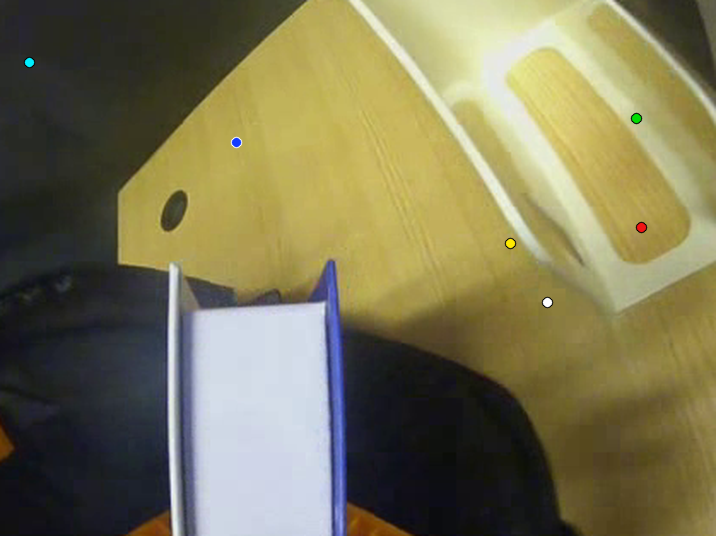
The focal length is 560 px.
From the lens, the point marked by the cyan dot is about 0.464m away.
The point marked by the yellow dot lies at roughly 0.341m from the camera.
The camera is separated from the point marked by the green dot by 0.297m.
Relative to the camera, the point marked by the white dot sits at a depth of 0.315m.
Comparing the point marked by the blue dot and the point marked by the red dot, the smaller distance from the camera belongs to the point marked by the red dot.
